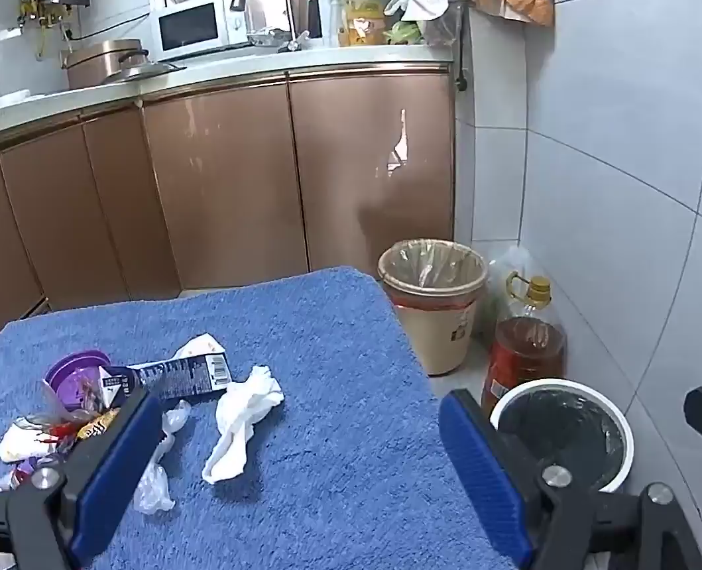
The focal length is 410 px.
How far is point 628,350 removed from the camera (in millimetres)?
560

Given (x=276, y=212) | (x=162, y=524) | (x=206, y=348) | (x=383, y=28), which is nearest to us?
(x=162, y=524)

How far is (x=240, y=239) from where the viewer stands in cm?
123.5

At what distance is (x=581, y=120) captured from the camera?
0.645 metres

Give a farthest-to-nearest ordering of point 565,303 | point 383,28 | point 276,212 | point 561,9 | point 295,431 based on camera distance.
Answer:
1. point 383,28
2. point 276,212
3. point 565,303
4. point 561,9
5. point 295,431

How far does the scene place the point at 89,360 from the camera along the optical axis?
38.4 centimetres

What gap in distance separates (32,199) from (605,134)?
41.82 inches

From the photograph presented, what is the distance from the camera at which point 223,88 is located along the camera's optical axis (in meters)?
1.007

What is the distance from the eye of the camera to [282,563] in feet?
0.725

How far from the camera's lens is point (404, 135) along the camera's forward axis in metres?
1.086

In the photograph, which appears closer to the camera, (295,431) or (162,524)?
(162,524)

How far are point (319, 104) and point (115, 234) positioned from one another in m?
0.649

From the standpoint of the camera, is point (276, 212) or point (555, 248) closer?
point (555, 248)

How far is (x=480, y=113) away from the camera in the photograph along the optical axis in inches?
34.85

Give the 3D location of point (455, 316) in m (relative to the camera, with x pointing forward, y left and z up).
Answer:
(0.929, -0.245, -0.073)

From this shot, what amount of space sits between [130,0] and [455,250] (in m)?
1.675

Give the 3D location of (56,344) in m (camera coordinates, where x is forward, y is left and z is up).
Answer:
(0.433, 0.388, -0.081)

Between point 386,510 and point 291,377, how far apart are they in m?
0.169

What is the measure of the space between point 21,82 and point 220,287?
3.734 ft

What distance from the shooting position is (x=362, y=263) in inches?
50.43

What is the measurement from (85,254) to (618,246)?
1075 mm

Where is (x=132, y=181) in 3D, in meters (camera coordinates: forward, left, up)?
(0.990, 0.602, 0.290)
